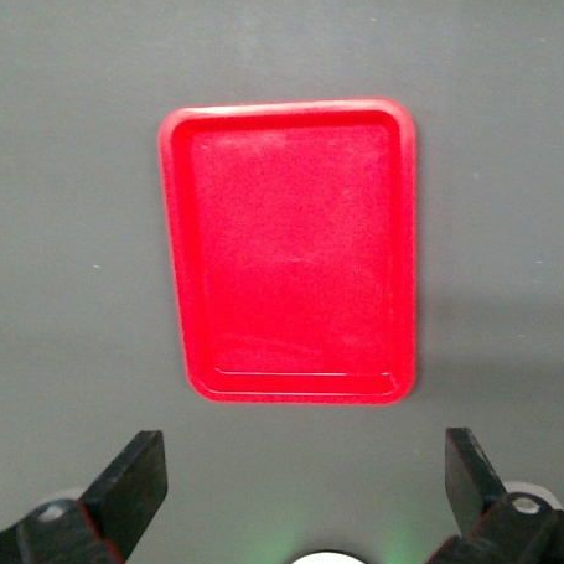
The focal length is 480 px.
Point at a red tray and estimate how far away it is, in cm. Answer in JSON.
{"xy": [290, 196], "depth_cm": 52.9}
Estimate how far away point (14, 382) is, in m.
0.625
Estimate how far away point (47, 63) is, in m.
0.519
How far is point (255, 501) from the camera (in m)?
0.635
